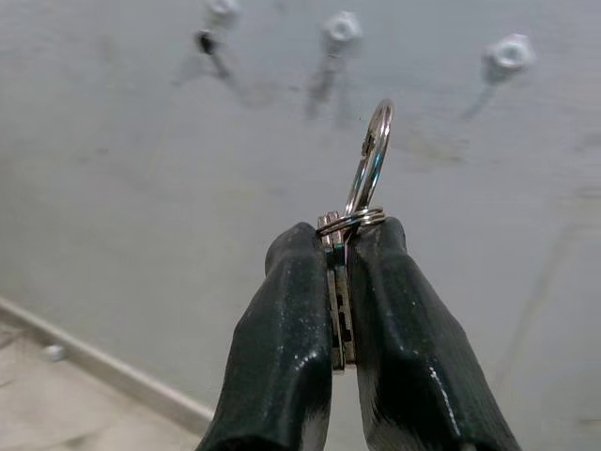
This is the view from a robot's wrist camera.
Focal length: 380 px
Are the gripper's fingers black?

Yes, both gripper fingers are black.

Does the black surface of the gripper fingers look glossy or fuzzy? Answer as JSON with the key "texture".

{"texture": "glossy"}

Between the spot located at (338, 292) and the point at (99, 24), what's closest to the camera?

spot located at (338, 292)

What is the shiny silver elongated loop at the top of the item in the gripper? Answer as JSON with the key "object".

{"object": "carabiner clip"}

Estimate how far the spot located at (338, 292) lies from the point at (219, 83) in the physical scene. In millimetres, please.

693

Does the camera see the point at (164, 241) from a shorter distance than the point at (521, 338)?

No

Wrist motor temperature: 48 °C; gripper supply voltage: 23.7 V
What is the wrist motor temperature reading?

The wrist motor temperature is 48 °C.

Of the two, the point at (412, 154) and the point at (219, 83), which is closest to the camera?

point at (412, 154)

